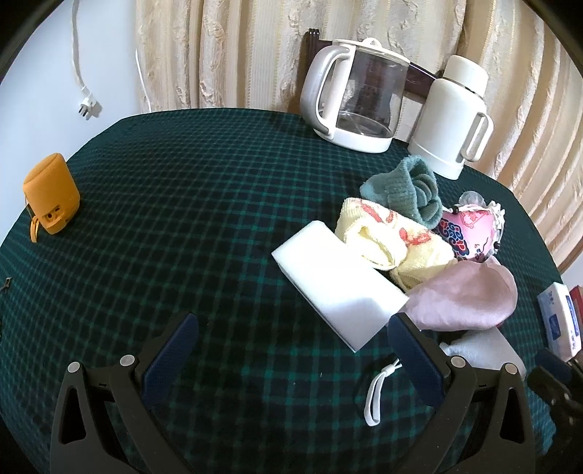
**From where the camera is, is the spot at pixel [143, 170] the more distant one compared to the desk located at [190, 204]?
[A] No
[B] Yes**
[B]

**Compute the norm of the vector from the desk located at [190, 204] to the spot at pixel [143, 170].
[A] 210 mm
[B] 122 mm
[C] 361 mm
[D] 71 mm**
[B]

**Estimate the distance from the camera to the mauve satin pouch located at [466, 295].
[A] 116 mm
[B] 189 mm**
[A]

